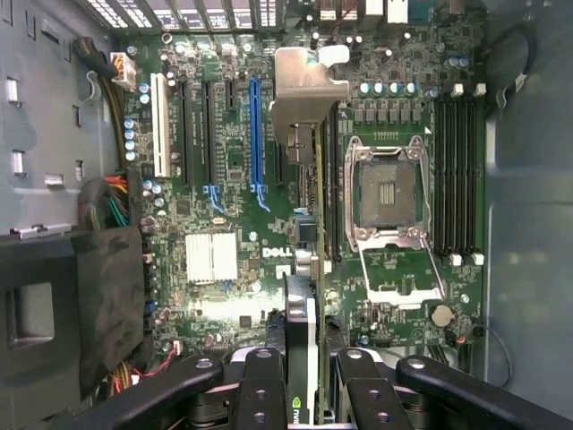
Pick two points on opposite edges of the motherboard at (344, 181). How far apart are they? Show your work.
True size ≈ 30.3 cm
Endpoints: (142, 189), (481, 176)
Apparent size = √((481 − 142)² + (189 − 176)²) = 339 px
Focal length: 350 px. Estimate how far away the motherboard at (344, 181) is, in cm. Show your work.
Distance = focal length × true size / apparent size = 350 × 30.3 / 339 = 31.3 cm
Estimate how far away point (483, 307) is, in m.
0.327
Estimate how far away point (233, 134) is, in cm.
31.0
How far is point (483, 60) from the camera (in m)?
0.311
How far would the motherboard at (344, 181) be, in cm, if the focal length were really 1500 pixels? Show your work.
Distance = focal length × true size / apparent size = 1500 × 30.3 / 339 = 134.1 cm
